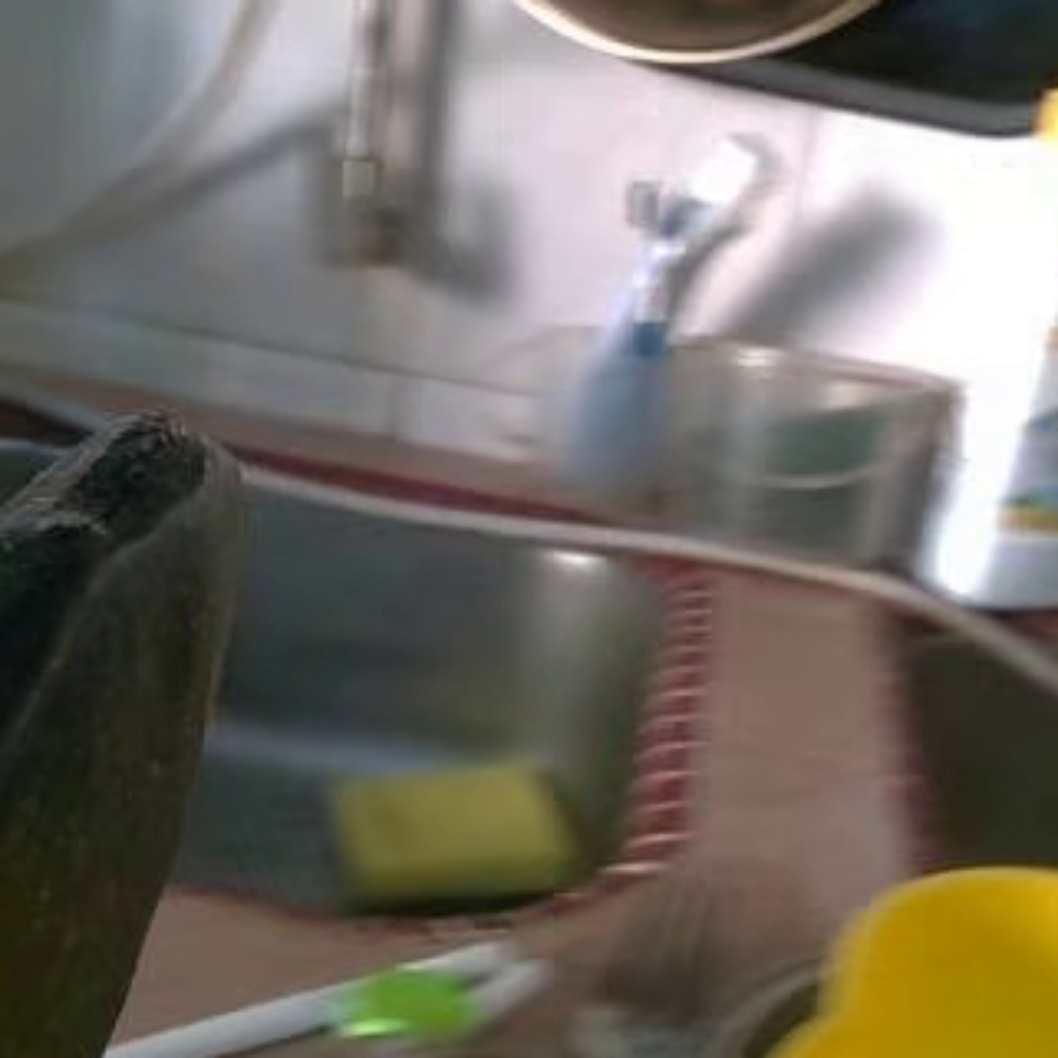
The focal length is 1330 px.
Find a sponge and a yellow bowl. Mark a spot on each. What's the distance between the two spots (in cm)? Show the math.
Sponge: at (456, 835), depth ≈ 59.5 cm
Yellow bowl: at (1033, 1043), depth ≈ 24.0 cm
Difference in the image plane ≈ 15.2 cm
Depth difference = 59.5 - 24.0 = 35.5 cm
Distance = √(difference in the image plane² + depth difference²) = √(15.2² + 35.5²) = 38.6 cm
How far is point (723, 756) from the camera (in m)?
0.428
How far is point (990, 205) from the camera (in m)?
0.589
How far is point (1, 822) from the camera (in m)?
0.061
